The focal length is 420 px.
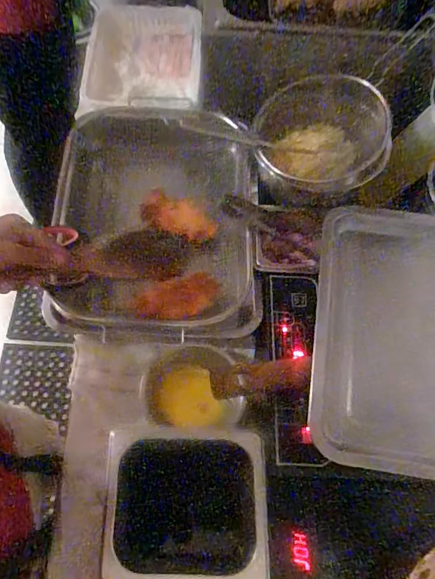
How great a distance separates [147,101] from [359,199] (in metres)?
0.362

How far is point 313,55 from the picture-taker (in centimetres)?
80.9

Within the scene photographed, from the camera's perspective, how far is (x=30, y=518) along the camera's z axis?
0.409 meters

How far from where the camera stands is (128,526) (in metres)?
0.420

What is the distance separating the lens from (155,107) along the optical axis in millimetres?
693

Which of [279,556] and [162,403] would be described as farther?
[162,403]

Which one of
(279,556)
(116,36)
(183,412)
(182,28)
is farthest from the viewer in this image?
(116,36)

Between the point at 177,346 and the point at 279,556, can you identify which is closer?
the point at 279,556

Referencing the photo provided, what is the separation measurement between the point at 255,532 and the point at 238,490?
45mm

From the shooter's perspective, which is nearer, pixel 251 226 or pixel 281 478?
pixel 281 478

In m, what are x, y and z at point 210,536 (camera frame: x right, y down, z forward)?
(-0.008, 0.261, 0.418)

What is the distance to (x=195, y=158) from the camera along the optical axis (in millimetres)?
750

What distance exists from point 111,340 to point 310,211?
0.333 m

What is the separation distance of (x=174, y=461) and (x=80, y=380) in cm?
18.2

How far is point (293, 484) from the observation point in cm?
45.7

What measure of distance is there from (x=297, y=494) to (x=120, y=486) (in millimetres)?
197

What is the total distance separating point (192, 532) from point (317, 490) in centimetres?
14.6

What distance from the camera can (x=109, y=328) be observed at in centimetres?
53.0

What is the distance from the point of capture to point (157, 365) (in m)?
0.547

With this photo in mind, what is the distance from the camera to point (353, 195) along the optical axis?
0.612 m

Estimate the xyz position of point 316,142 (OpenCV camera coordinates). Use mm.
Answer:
(138, -204, 639)

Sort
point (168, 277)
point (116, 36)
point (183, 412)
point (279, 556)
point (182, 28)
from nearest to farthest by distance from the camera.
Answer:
point (279, 556), point (183, 412), point (168, 277), point (182, 28), point (116, 36)

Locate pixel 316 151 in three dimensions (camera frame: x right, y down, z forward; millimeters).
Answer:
(139, -192, 642)
